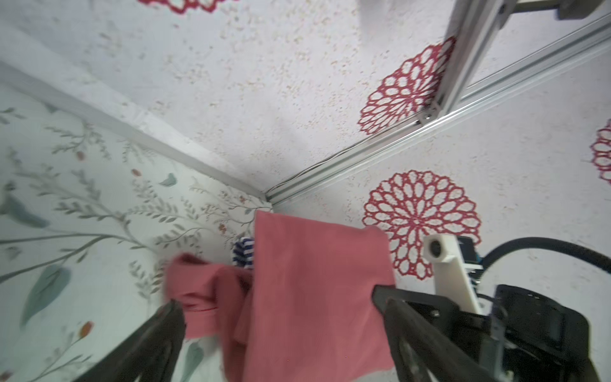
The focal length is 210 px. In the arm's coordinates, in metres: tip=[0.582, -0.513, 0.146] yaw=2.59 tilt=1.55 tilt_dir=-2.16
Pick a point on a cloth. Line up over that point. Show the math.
Cloth: pixel (242, 251)
Spot straight below the gripper: below the picture
Gap right in the picture: about 0.068 m
Gap up in the picture: about 0.147 m
Picture right, in the arm's axes = (cos(yaw), sin(yaw)) = (cos(2.59), sin(2.59)) = (-0.852, 0.524)
Picture up, in the arm's axes = (-sin(yaw), cos(yaw)) = (-0.524, -0.852)
Move = gap right * picture right + gap up * picture up = 0.068 * (-0.852, 0.524) + 0.147 * (-0.524, -0.852) = (-0.135, -0.090) m
Target = tip + move = (0.582, -0.513) + (-0.135, -0.090) = (0.447, -0.603) m
Length of the move = sqrt((-0.135)^2 + (-0.090)^2) = 0.162 m
Lined up to begin with (within 0.02 m)? 0.162 >= 0.02, so no
